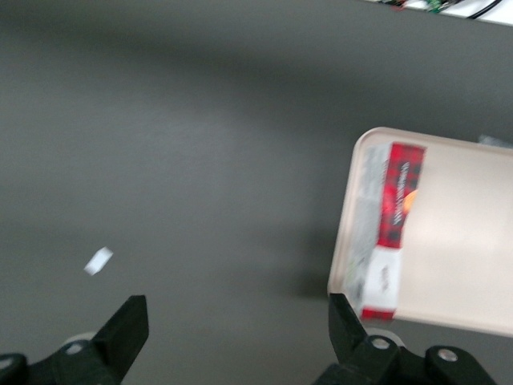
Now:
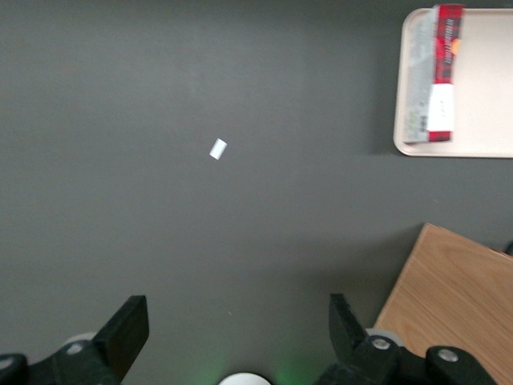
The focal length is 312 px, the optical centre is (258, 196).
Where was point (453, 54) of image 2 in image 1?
[404, 211]
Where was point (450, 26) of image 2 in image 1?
[404, 172]
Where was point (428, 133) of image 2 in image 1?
[363, 309]
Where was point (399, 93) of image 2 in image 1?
[342, 227]
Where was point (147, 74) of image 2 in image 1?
[16, 155]
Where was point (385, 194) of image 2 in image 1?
[310, 352]
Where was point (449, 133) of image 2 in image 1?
[390, 314]
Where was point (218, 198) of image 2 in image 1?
[89, 327]
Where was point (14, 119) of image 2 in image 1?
out of view
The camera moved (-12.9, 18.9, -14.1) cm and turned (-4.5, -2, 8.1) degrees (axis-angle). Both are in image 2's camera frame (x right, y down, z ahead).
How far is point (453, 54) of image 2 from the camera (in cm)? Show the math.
Match in image 1: (404, 211)
Lens distortion: small
Without the rotation = (404, 211) rotated by (4.5, 2, -8.1) degrees = (417, 165)
Parallax in y = 165 − 54 = 111 px
Pixels from centre = 165 − 196 = -31 px
Depth = (focal length × move down − pixels from centre × move ahead) / parallax = (312 × 18.9 − (-31) × (-14.1)) / 111 = (5896.8 − 437.1) / 111 = 5459.7 / 111 = 49.2 cm
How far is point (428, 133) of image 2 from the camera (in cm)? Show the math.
Match in image 1: (363, 309)
Lens distortion: small
Without the rotation = (363, 309) rotated by (4.5, 2, -8.1) degrees = (386, 267)
Parallax in y = 267 − 133 = 134 px
Pixels from centre = 267 − 196 = 71 px
Depth = (focal length × move down − pixels from centre × move ahead) / parallax = (312 × 18.9 − 71 × (-14.1)) / 134 = (5896.8 − (-1001.1)) / 134 = 6897.9 / 134 = 51.5 cm
